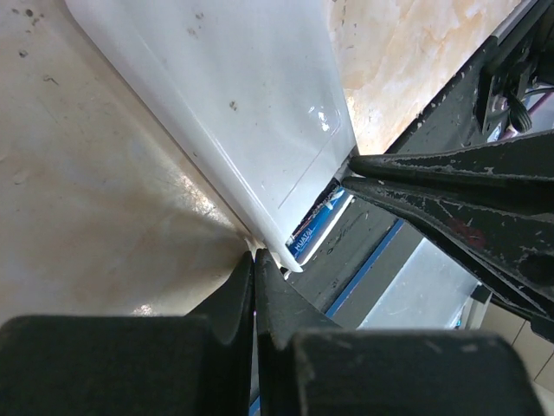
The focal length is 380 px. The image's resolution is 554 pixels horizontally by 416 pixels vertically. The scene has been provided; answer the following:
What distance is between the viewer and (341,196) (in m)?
0.161

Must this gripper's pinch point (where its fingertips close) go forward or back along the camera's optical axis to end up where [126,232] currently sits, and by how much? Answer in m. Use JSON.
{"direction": "back", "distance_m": 0.046}

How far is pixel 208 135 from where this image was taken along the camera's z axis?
9.1 cm

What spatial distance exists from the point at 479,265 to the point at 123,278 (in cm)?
12.4

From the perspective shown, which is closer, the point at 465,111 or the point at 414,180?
the point at 414,180

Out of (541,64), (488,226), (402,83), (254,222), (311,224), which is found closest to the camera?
(488,226)

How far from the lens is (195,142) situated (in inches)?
3.62

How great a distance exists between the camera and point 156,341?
32 millimetres

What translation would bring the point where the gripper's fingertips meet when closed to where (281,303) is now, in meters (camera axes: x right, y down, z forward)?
(0.009, 0.004, -0.058)

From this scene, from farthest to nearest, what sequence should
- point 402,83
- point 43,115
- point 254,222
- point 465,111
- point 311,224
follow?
point 465,111
point 402,83
point 311,224
point 254,222
point 43,115

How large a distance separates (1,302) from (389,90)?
175 mm

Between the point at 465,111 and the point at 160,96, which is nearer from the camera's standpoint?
the point at 160,96

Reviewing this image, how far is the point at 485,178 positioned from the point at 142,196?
0.096 m

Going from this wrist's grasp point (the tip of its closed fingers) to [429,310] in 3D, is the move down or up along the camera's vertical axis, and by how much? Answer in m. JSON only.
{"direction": "down", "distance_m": 0.102}

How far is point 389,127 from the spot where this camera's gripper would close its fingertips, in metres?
0.104

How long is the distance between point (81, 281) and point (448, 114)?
0.242m

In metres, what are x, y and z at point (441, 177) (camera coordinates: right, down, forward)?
(0.050, -0.009, 0.118)

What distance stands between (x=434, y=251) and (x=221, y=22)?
32.4cm

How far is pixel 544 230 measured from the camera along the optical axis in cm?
9.0

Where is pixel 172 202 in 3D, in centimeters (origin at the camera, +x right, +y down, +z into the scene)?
(-3.2, -0.2, 11.1)

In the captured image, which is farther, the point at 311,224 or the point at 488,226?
the point at 311,224

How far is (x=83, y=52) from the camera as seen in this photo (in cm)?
7.7

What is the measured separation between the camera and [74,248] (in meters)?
0.093

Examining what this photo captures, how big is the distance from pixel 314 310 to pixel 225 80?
0.190 feet

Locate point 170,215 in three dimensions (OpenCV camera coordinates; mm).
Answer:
(-33, 2, 113)

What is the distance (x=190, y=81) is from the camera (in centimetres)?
8.2

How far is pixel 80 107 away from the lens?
0.081 m
